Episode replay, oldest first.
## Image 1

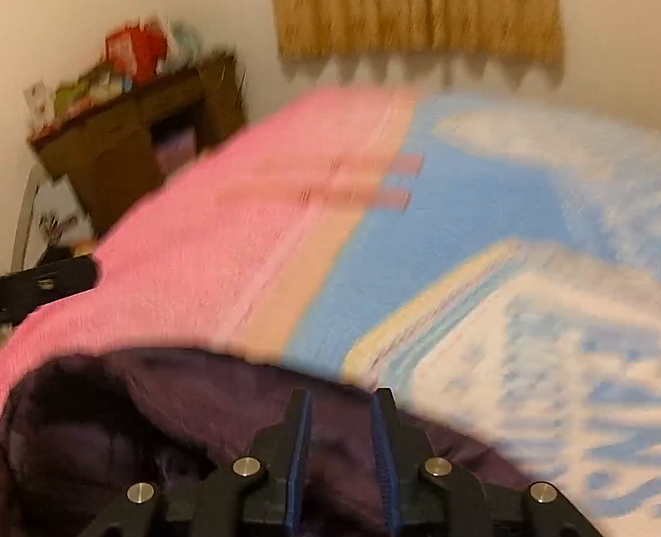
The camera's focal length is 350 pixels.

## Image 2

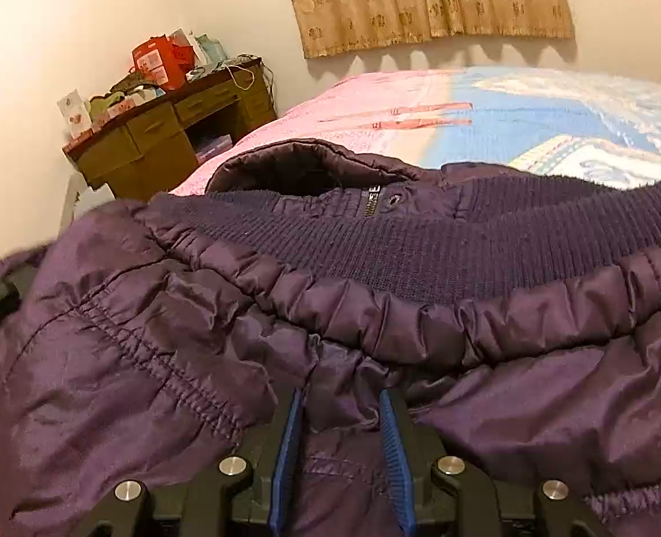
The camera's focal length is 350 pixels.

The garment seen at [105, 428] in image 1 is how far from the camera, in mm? Approx. 170 millimetres
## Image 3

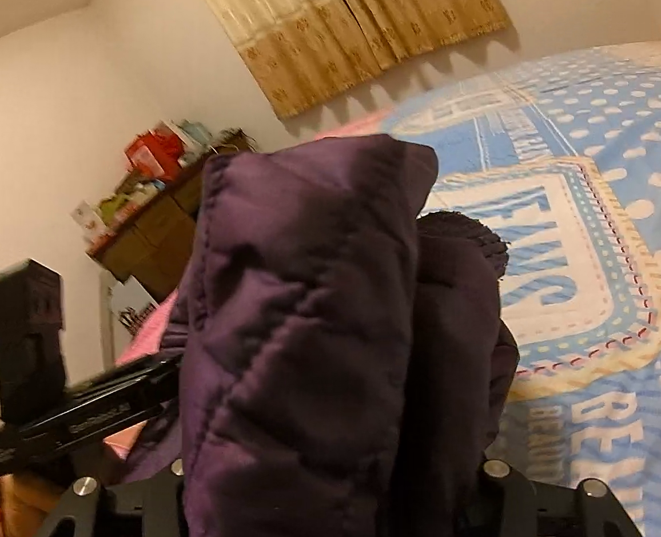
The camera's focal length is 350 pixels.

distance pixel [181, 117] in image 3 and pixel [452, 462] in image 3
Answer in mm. Approx. 2849 millimetres
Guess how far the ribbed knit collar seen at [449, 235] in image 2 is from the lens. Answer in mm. Approx. 134 millimetres
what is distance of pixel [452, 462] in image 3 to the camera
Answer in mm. Approx. 64 millimetres
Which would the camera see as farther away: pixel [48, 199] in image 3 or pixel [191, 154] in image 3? Pixel [191, 154] in image 3
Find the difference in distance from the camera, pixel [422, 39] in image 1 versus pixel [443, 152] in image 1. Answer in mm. Approx. 873 millimetres
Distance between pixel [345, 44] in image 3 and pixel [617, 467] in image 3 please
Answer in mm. Approx. 2056 millimetres
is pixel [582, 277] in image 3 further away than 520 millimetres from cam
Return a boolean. False
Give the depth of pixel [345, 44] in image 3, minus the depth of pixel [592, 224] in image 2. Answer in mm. 1548 millimetres
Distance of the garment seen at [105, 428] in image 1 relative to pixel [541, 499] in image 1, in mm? Approx. 227 millimetres
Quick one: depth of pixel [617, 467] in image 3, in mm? Approx. 106 millimetres
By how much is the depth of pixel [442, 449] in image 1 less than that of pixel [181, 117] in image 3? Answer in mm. 2192 millimetres
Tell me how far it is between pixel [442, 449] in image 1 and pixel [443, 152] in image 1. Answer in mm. Approx. 485 millimetres
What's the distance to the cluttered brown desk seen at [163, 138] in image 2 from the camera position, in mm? Approx. 1421 millimetres
